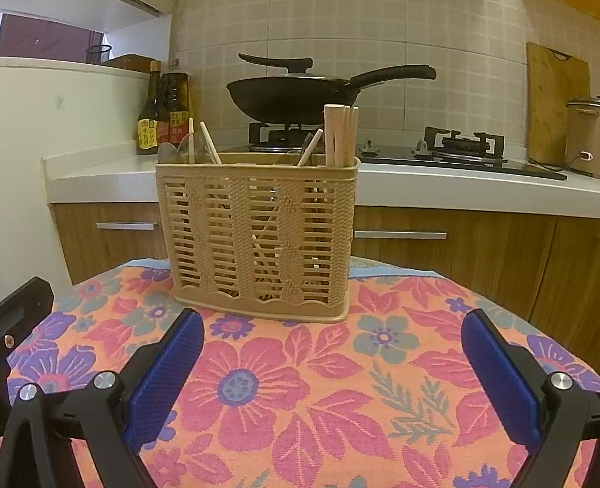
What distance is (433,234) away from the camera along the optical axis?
46.0 cm

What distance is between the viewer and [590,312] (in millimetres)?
488

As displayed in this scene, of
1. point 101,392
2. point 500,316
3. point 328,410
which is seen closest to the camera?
point 101,392

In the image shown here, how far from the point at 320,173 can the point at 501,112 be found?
3.295 ft

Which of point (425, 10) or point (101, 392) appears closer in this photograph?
point (101, 392)

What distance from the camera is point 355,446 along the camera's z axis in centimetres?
17.1

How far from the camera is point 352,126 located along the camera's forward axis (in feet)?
0.715

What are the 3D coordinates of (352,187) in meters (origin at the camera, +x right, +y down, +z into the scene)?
(0.042, -0.045, 0.250)

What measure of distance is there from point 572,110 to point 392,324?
953 mm

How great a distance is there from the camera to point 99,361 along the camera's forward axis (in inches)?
9.04

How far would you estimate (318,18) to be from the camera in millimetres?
850

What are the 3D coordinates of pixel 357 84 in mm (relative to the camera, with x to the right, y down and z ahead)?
(110, -318, 572)

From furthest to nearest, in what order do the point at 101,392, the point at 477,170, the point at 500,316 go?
the point at 477,170 > the point at 500,316 > the point at 101,392

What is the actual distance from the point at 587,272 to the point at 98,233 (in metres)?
0.999

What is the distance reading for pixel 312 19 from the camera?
85.2cm

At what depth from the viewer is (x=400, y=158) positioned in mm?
526

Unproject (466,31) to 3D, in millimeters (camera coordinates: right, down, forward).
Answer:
(545, -719, 787)

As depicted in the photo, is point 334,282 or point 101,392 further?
point 334,282

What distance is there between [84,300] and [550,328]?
2.721 feet

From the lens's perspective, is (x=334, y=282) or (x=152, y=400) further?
(x=334, y=282)

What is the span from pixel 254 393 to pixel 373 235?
0.319 m

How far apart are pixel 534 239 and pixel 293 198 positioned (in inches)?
18.19

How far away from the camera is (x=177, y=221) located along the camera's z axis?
289mm
